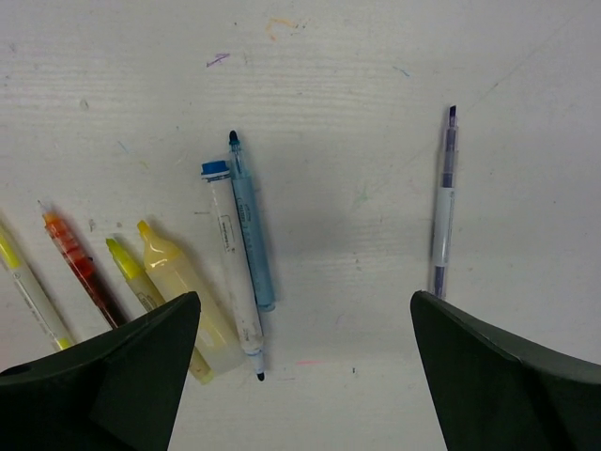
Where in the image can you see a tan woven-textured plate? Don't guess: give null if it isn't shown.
null
Going by depth from the camera, is the spot at pixel <330, 143> the nearer one relative to the spot at pixel <140, 399>?
No.
how far away is the blue pen at <252, 230> from the camera in this shot
(in millimeters)
Don't guess: give null if it isn't shown.
It's roughly 207 mm from the lens.
How long would a straight line from the spot at pixel <563, 218> to the purple pen at <443, 202> be, in millimeters? Don't guess: give null if it isn't shown.
It's about 82 mm.
Point to a fat yellow highlighter, then give the depth in millimeters. Don't guess: give null if it isn't shown.
<178, 282>, 208 mm
